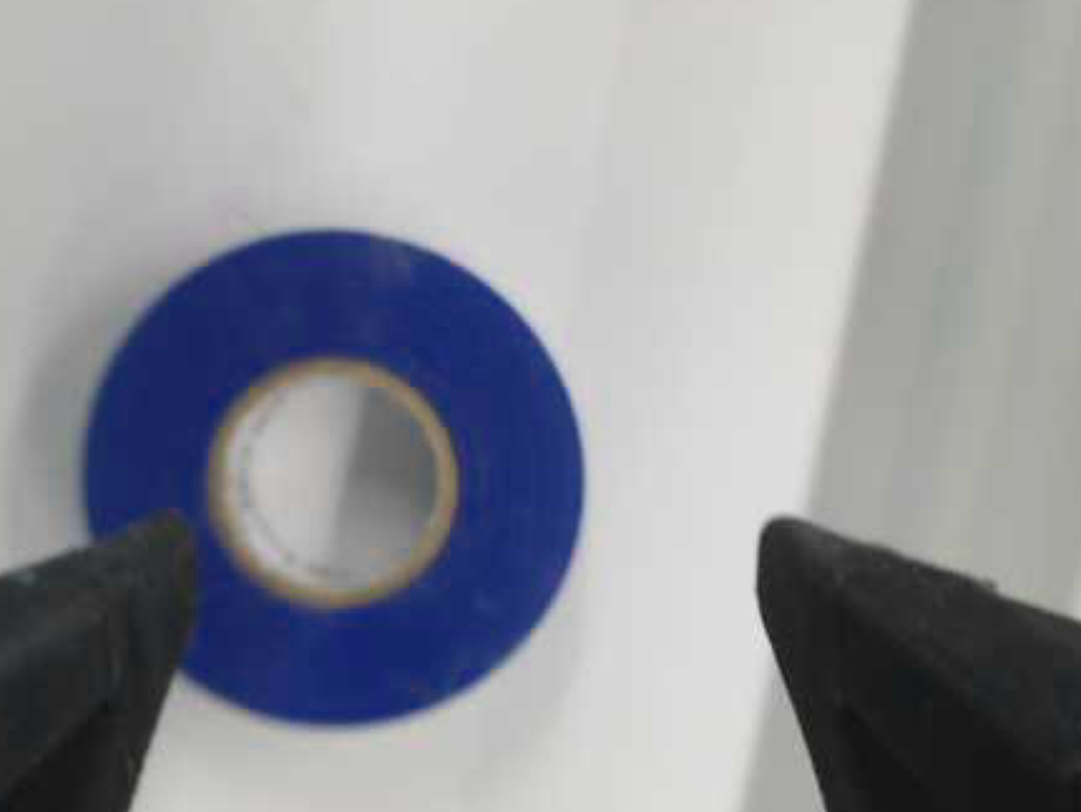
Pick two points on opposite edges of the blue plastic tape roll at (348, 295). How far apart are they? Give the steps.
True span ≈ 7.4 cm
Edge pixels: (204, 267), (477, 677)
Apparent span = √((477 - 204)² + (677 - 267)²) = 493 px
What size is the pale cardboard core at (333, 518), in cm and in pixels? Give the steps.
True span ≈ 3.7 cm
Edge pixels: (333, 358), (333, 607)
Apparent span = 607 - 358 = 249 px
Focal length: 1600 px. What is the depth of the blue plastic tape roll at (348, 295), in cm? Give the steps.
Depth = focal length × true span / apparent span = 1600 × 7.4 / 493 = 24.0 cm
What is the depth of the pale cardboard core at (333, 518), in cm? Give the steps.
Depth = focal length × true span / apparent span = 1600 × 3.7 / 249 = 23.8 cm
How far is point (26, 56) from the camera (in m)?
0.255
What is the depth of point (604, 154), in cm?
25.4
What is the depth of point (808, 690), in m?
0.151
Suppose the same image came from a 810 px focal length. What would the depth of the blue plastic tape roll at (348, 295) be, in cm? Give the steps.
Depth = focal length × true span / apparent span = 810 × 7.4 / 493 = 12.2 cm
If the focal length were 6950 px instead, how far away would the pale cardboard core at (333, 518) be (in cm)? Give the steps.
Depth = focal length × true span / apparent span = 6950 × 3.7 / 249 = 103.3 cm
